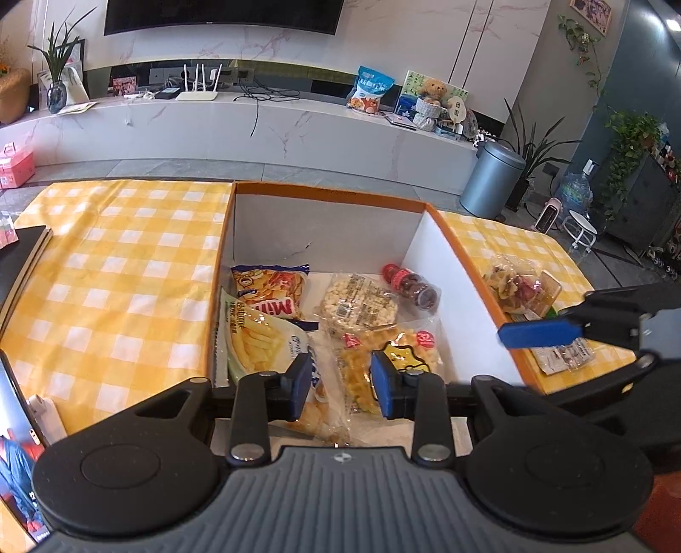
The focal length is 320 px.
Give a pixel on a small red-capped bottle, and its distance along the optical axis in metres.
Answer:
(411, 283), 0.324 metres

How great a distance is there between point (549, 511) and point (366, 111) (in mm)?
1693

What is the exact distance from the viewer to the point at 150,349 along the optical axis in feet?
0.830

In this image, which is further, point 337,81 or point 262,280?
point 337,81

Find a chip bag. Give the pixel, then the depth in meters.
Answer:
(273, 289), 0.284 meters

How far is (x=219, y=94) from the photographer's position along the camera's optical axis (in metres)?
1.248

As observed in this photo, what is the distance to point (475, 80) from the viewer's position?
1416 mm

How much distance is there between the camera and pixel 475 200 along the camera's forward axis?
153.4cm

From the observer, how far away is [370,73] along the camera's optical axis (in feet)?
4.438

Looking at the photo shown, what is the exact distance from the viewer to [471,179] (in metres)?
1.532

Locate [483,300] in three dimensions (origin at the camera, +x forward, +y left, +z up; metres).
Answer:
(0.242, -0.117, -0.013)

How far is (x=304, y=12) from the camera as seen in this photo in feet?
3.378

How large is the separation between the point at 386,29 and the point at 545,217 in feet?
4.525

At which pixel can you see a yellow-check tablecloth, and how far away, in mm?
(119,264), 311 mm

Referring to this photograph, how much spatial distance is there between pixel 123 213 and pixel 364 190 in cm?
120.1

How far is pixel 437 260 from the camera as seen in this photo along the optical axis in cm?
31.4

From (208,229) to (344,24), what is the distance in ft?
4.695

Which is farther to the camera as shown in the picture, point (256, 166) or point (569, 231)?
point (569, 231)

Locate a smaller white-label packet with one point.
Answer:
(566,357)

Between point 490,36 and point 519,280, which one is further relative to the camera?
point 490,36

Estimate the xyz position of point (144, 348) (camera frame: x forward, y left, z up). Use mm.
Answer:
(252, 182, -59)
